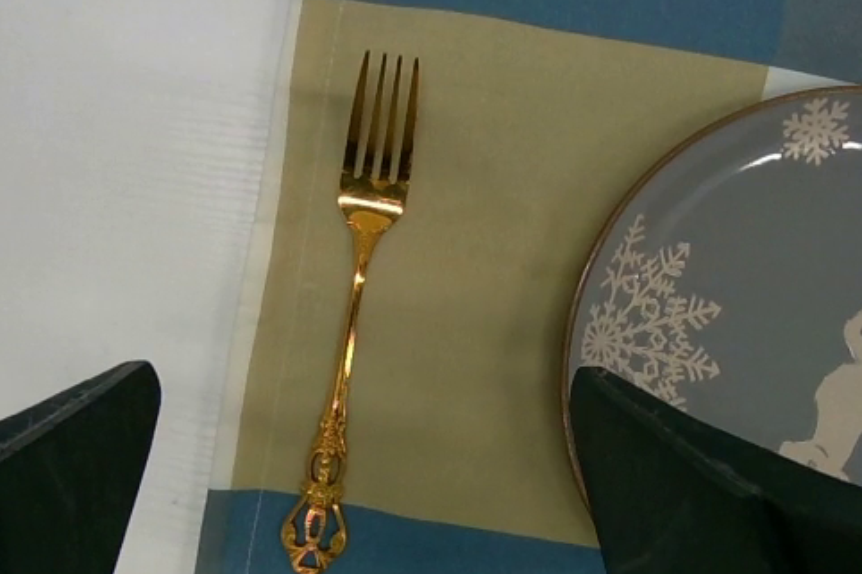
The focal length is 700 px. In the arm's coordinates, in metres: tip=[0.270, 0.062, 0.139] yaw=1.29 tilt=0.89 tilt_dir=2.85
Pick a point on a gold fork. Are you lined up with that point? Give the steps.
Gold fork: pixel (374, 197)
Going straight down, the gripper lands at: (375, 342)
Gap right in the image ≈ 0.000 m
Gap up in the image ≈ 0.055 m
Image right, in the arm's axes = (cos(yaw), sin(yaw)) = (cos(1.29), sin(1.29)) = (0.277, 0.961)
Image up, in the arm's axes = (-sin(yaw), cos(yaw)) = (-0.961, 0.277)
Move = gap right · image right + gap up · image up = 0.000 · (0.277, 0.961) + 0.055 · (-0.961, 0.277) = (-0.053, 0.015) m
New position = tip + move = (0.270, 0.062) + (-0.053, 0.015) = (0.217, 0.077) m
Length of the move = √((-0.053)² + 0.015²) = 0.055 m
Lined up (within 0.02 m)? 0.055 ≥ 0.02, so no
